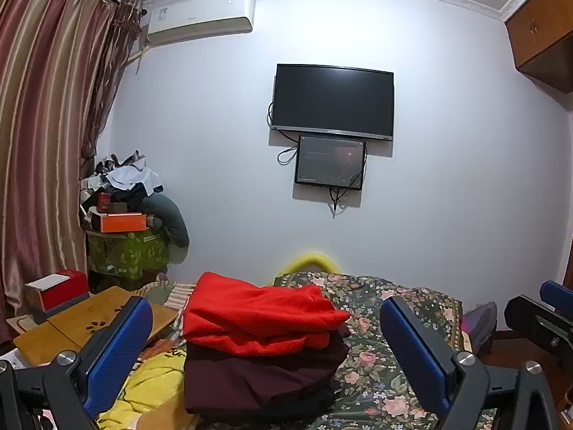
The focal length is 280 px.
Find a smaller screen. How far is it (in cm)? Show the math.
Pixel: (328, 164)
Edge pixels: (297, 158), (363, 165)
Size in the image = √((363 − 297)² + (165 − 158)²) = 66 px
Actual size ≈ 37.7 cm
Depth = focal length × actual size / size in the image = 280 × 37.7 / 66 = 159.9 cm
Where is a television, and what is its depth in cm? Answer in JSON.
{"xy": [333, 101], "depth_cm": 145.5}
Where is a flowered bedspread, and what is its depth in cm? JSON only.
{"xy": [378, 427], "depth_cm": 36.7}
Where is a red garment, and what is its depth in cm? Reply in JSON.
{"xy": [259, 314], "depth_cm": 37.8}
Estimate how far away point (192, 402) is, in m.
0.306
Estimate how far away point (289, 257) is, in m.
1.683
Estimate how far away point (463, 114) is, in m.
1.333
